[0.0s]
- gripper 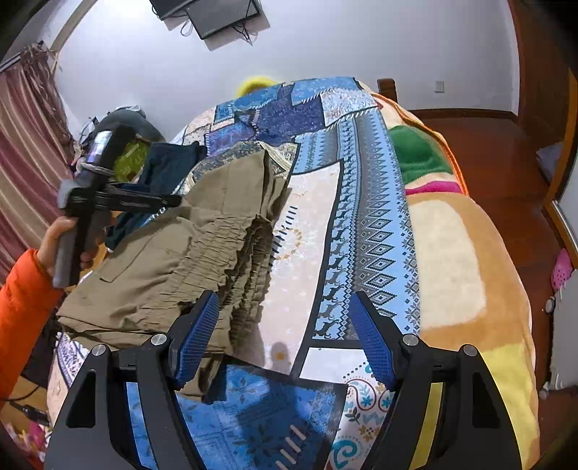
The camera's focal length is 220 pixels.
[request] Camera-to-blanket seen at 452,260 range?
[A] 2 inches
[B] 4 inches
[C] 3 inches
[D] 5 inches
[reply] [D]
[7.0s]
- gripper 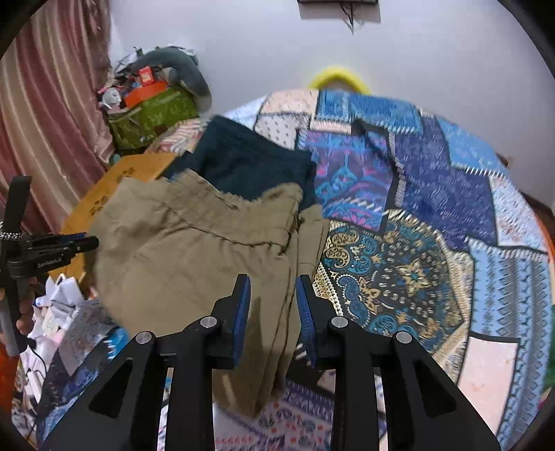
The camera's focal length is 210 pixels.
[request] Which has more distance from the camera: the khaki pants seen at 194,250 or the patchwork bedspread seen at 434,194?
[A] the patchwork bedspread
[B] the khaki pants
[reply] [A]
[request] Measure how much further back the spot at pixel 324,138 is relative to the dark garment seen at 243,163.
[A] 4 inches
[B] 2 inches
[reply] [A]
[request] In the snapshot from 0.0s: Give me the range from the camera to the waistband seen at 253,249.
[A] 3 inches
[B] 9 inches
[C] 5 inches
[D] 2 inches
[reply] [B]
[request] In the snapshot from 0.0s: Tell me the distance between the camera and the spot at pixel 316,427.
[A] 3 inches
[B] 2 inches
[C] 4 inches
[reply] [C]
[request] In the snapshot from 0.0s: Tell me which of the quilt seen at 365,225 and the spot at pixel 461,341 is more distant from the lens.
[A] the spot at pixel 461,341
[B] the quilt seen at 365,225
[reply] [B]
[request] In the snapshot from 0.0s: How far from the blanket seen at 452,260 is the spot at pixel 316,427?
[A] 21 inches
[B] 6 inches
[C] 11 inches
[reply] [B]
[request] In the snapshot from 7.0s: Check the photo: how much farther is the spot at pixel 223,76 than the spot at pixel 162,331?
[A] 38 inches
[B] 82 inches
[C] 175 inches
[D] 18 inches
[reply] [A]
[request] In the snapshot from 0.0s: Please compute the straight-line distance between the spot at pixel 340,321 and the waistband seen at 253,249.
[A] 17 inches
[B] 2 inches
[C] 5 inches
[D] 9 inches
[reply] [C]
